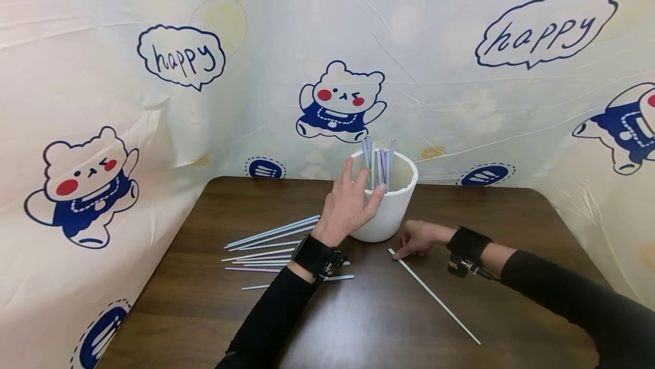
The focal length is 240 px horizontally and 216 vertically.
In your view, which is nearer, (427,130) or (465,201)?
(427,130)

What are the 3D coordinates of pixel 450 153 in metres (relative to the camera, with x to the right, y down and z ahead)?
(0.315, -0.088, 0.624)

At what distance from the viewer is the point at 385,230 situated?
0.548 m

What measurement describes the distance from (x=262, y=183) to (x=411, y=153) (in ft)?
1.514

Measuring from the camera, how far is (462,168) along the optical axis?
677mm

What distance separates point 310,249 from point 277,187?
0.420 meters

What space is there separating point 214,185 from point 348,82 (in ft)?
1.789

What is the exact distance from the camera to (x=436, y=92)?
0.479m

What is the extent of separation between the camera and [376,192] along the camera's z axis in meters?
0.430

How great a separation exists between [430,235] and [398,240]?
0.135 metres

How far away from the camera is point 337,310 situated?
496 mm

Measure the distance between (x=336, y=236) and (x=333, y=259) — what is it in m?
0.041

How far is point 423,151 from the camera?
0.625 m

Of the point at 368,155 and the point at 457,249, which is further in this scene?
the point at 368,155

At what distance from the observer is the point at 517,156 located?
2.016 feet

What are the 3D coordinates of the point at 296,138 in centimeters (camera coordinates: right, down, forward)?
(-8.6, -13.1, 61.7)

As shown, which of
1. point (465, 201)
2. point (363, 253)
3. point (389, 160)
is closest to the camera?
point (389, 160)

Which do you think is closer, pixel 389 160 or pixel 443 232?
pixel 443 232

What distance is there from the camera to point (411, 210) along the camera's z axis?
647 millimetres

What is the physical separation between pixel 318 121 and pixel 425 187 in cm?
42.8

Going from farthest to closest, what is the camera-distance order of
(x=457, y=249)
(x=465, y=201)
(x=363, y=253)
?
(x=465, y=201) > (x=363, y=253) > (x=457, y=249)

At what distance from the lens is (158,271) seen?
54.9 centimetres

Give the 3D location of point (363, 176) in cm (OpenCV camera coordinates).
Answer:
(6.3, -1.6, 44.5)
